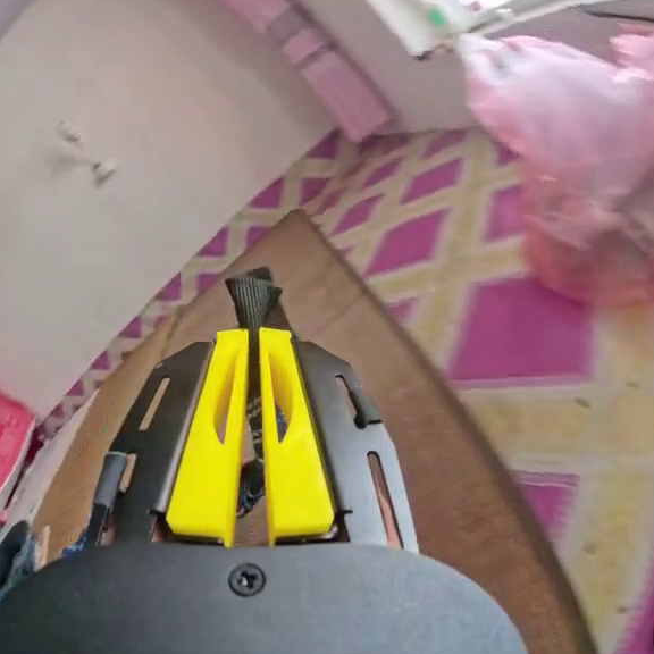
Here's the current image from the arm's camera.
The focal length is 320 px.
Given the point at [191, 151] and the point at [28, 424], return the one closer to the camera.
The point at [191, 151].

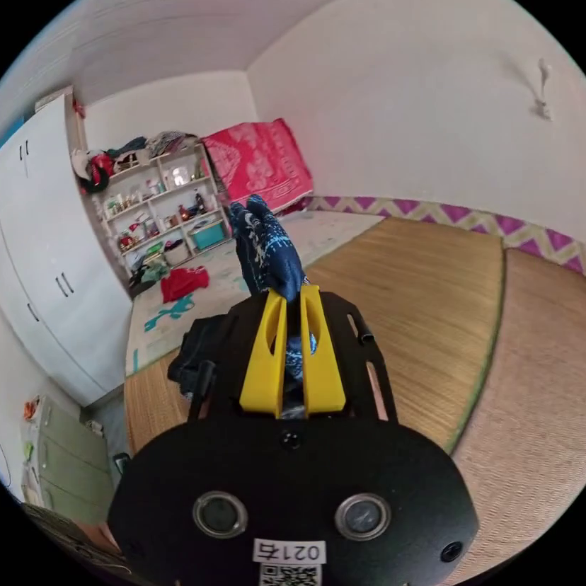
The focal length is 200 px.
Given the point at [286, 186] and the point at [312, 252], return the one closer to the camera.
The point at [312, 252].

